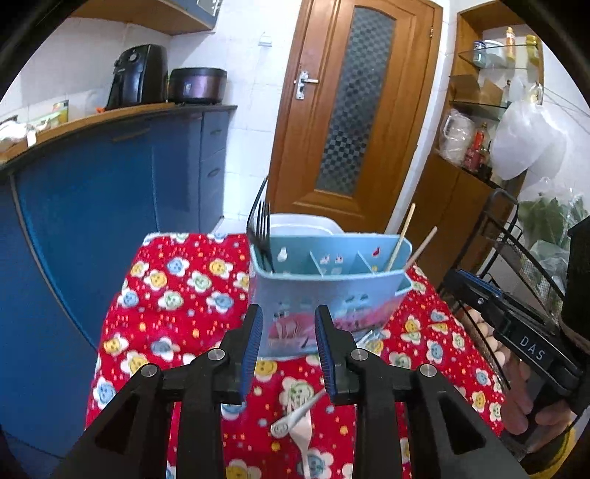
Looking through the camera, point (131, 275) is about 31.3cm away.
The estimated depth of point (442, 358) from the camera is 26.3cm.
Along the camera's viewing axis, point (214, 262) is 36.6cm out.
From the viewpoint of this photo, point (280, 421) is 18.5cm away.
From the lens, point (375, 297) is about 21.6cm away.
Looking at point (283, 105) and point (420, 279), what sits nearer the lens is point (420, 279).
From point (283, 105) to point (420, 279) it is 115.9cm.
